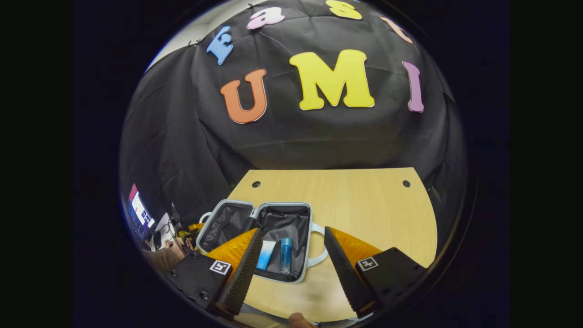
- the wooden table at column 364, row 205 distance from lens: 52.7 cm
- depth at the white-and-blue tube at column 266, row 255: 40.2 cm
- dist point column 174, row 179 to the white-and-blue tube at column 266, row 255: 92.1 cm
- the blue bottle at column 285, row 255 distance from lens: 38.2 cm
